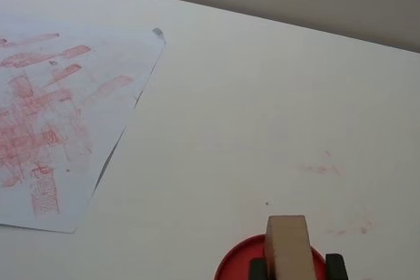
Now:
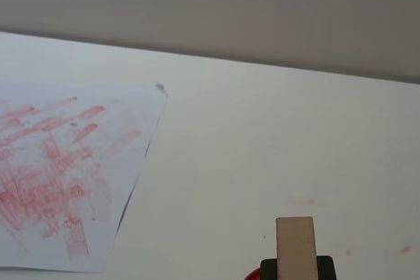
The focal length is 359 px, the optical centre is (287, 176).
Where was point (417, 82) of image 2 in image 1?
out of view
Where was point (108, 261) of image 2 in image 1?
[82, 220]
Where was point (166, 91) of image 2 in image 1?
[165, 37]
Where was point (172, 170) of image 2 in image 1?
[165, 124]
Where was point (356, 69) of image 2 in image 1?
[377, 35]
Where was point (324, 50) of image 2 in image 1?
[344, 10]
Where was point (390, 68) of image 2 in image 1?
[414, 38]
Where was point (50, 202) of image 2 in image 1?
[17, 146]
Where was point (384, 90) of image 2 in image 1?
[406, 61]
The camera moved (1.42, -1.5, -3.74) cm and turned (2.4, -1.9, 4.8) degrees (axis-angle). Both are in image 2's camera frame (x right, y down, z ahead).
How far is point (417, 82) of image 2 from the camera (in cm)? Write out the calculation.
Match in image 1: out of view, so can't triangulate
Estimated depth: about 40.8 cm
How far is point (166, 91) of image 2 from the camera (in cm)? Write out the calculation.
Match in image 1: (165, 37)
Lens distortion: small
Without the rotation = (165, 37) rotated by (-2.4, 1.9, -4.8) degrees = (170, 65)
Disparity in y = 65 - 91 = -26 px
Pixels from centre = 65 - 176 = -111 px
Depth = (focal length * move down - pixels from centre * move ahead) / disparity = (359 * (-1.5) - (-111) * (-3.74)) / (-26) = (-538.5 - 415.14) / (-26) = -953.64 / (-26) = 36.7 cm
